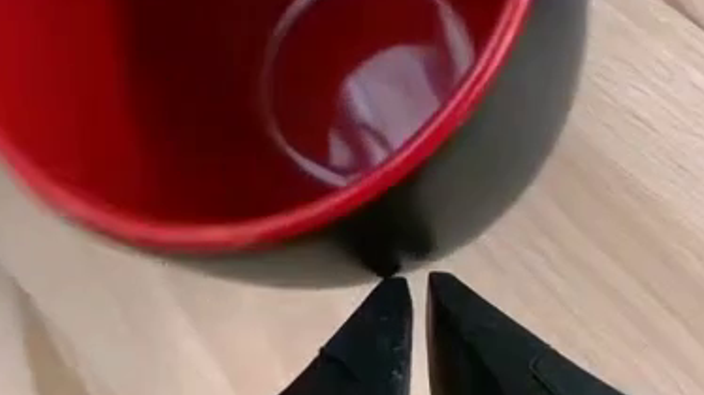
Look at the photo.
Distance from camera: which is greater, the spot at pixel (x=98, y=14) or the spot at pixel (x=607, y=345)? the spot at pixel (x=607, y=345)
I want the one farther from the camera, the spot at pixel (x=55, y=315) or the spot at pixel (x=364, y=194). the spot at pixel (x=55, y=315)
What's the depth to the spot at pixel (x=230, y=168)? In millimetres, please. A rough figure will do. 118 millimeters
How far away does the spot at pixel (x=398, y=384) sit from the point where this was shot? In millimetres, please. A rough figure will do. 67 millimeters
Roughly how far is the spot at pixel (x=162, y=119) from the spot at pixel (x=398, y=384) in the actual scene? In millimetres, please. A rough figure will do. 70 millimeters
